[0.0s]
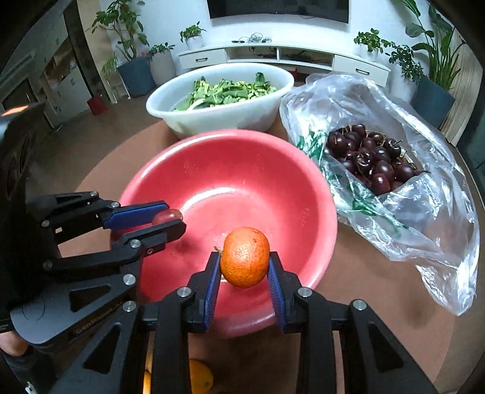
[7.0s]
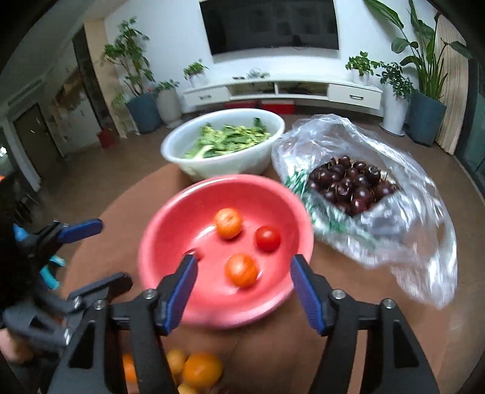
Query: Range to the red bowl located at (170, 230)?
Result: approx. 23.4 centimeters
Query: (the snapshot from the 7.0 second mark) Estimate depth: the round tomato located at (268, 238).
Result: approx. 21.5 centimeters
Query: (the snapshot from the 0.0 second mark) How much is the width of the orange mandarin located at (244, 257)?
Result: approx. 2.9 centimeters
